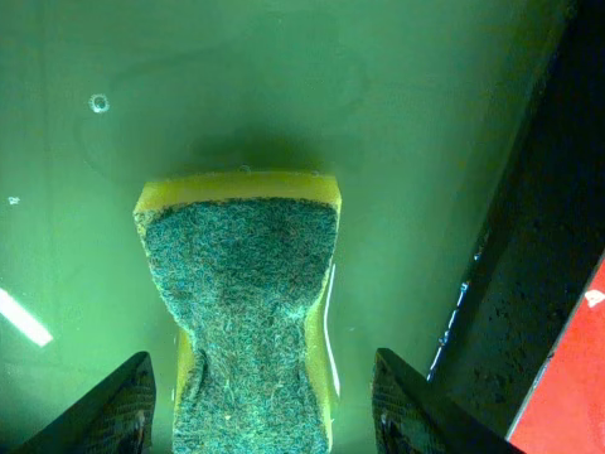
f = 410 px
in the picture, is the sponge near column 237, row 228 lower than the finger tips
No.
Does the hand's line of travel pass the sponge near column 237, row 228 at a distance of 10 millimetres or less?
no
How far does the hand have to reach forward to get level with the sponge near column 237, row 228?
21 millimetres along the approach axis.
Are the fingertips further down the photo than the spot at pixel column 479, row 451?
No.
